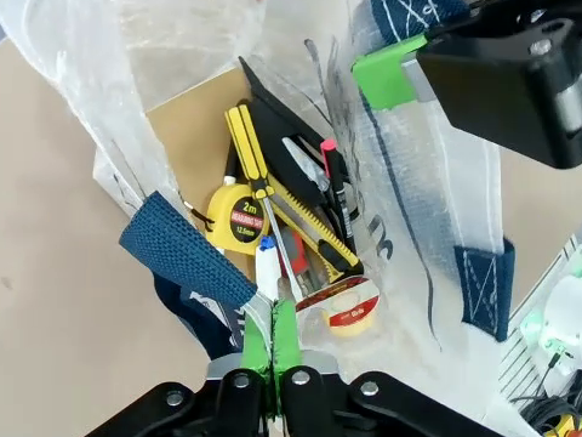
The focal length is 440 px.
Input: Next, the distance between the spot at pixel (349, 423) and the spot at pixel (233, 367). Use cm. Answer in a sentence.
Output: The spot at pixel (233, 367) lies at a distance from the spot at pixel (349, 423) of about 3.7 cm.
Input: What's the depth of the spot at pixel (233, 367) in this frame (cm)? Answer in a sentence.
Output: The estimated depth of the spot at pixel (233, 367) from the camera is 11.9 cm.
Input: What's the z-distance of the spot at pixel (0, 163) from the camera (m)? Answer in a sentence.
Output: The z-distance from the camera to the spot at pixel (0, 163) is 0.343 m.
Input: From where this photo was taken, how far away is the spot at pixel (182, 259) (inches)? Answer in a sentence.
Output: The spot at pixel (182, 259) lies at roughly 5.4 in from the camera.
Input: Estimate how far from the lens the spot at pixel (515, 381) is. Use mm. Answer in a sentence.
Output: Relative to the camera, the spot at pixel (515, 381) sits at a depth of 688 mm.
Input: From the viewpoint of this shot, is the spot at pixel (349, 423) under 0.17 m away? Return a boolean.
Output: true
